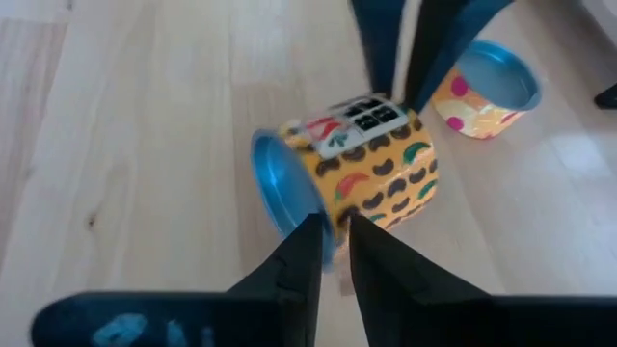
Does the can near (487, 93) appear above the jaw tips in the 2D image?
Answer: Yes.
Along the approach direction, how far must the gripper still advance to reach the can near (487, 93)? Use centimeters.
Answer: Something like 11.3 cm.
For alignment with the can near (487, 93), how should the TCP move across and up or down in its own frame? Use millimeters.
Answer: Go 107 mm right and 33 mm up.
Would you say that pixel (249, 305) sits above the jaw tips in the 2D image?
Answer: No.
